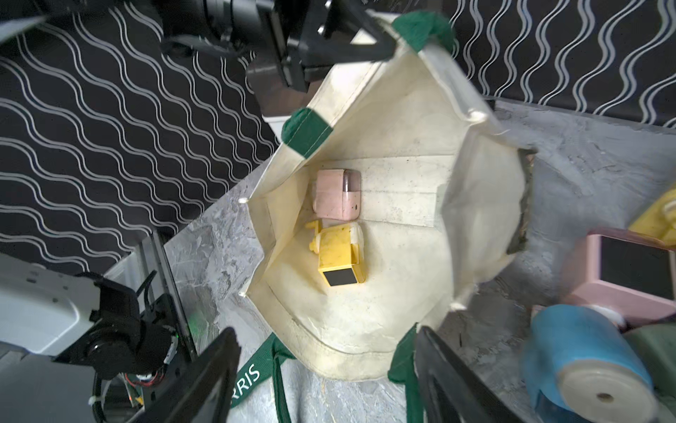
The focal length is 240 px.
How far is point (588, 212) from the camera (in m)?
0.318
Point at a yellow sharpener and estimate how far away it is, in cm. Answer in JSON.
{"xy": [336, 244], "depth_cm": 33.9}
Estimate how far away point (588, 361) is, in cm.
17.3
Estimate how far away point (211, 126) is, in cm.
55.6
